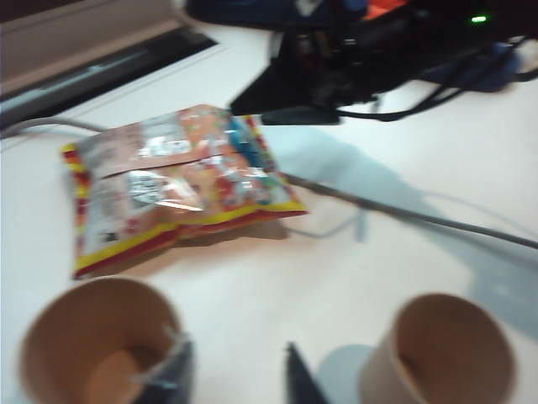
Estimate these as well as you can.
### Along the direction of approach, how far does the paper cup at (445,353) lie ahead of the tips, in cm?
roughly 11.8 centimetres

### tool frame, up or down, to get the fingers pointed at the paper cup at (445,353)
down

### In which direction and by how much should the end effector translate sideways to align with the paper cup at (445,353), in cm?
12.5 centimetres right

